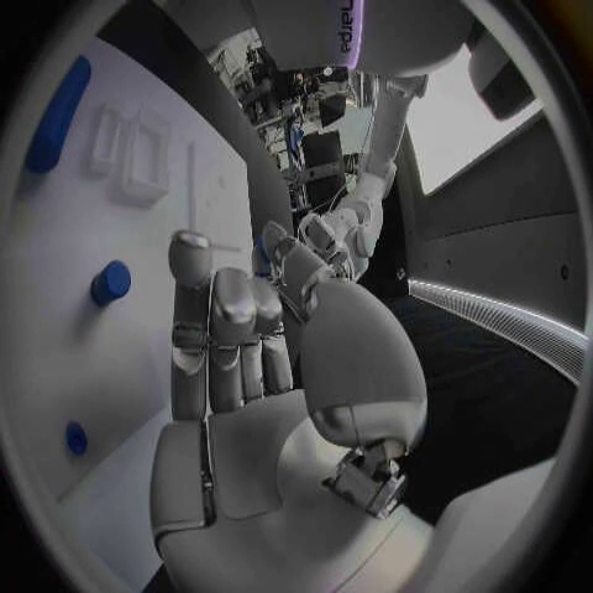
Please report the distance between the lens and the point at 431,243.
1: 9256 mm
2: 2061 mm
3: 4368 mm
2
Does the camera see the point at 408,153 from a shorter distance than the point at 332,145?
1: Yes
2: No
2
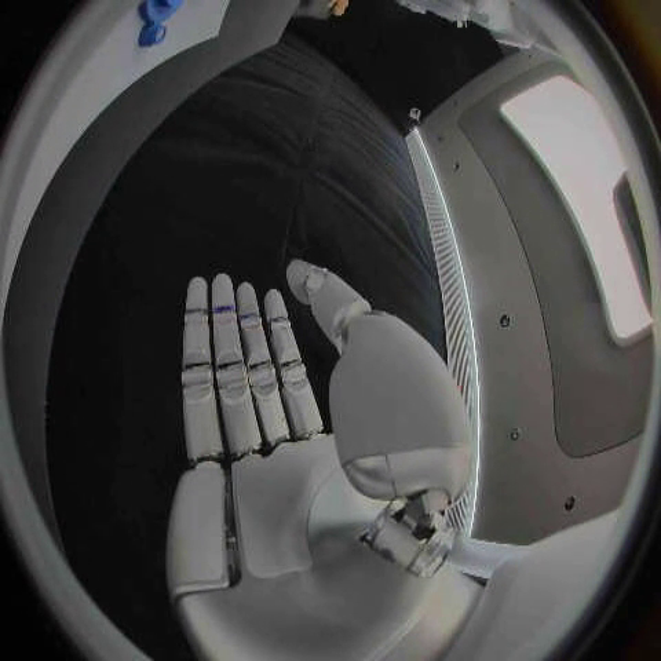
Please report the distance between the lens and the point at 236,179.
1: 1004 mm
2: 323 mm
3: 569 mm
3
Does the camera see the point at 193,196 from a shorter distance than the point at 354,270?
1: No
2: Yes
2
